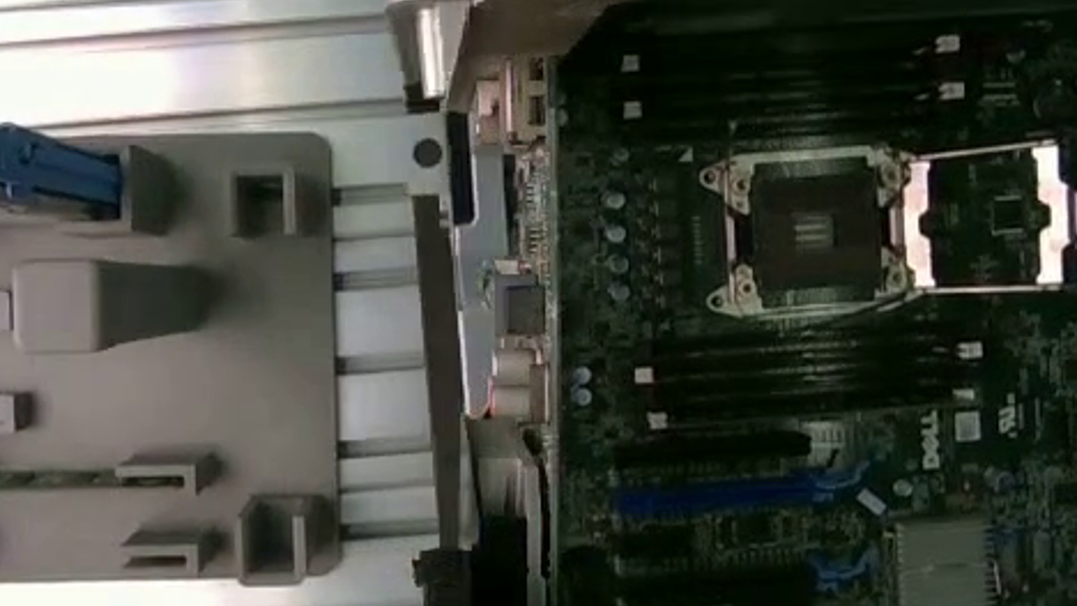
(1) From this photo, how wide is the CPU socket?
Solution: The CPU socket: about 8.0 centimeters.
